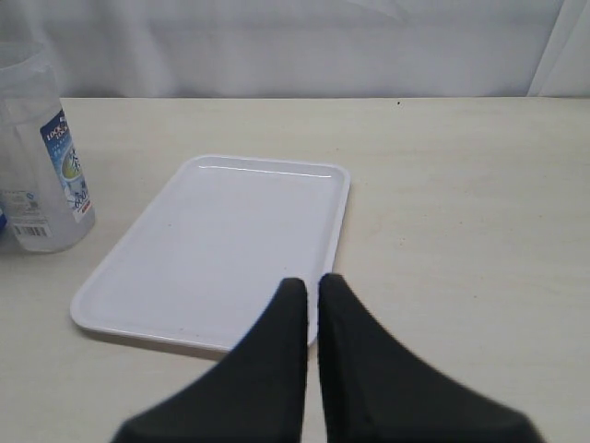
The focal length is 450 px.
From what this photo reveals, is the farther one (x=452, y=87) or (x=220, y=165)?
(x=452, y=87)

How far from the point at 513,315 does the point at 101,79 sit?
0.677m

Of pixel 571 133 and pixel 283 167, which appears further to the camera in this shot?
pixel 571 133

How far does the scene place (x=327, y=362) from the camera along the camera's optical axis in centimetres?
9.6

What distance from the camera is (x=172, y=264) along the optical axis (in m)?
0.404

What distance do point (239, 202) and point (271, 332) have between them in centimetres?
40.0

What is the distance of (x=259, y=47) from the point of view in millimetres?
680

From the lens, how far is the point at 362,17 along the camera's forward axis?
642mm

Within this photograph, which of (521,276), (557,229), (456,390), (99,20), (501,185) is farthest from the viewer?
(99,20)

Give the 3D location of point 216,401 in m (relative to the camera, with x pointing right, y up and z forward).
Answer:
(-0.010, -0.026, 0.061)

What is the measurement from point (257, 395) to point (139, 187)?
0.481 m

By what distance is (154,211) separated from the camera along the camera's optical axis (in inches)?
18.33

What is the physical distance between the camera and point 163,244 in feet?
1.401

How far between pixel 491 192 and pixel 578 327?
0.180 metres

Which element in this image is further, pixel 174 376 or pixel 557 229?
pixel 557 229

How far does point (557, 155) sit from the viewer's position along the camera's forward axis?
1.798 ft

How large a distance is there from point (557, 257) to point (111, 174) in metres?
0.472

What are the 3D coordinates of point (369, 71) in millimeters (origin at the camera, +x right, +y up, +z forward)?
(114, 199, 691)

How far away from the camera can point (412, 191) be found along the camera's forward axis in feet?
1.612

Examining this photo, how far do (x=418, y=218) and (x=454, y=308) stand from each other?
0.117m

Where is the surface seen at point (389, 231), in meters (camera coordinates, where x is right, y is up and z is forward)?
(0.092, -0.027, 0.436)

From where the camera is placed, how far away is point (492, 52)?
65.8 cm

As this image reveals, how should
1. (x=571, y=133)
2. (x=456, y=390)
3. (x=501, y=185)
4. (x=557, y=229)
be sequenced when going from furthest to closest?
1. (x=571, y=133)
2. (x=501, y=185)
3. (x=557, y=229)
4. (x=456, y=390)
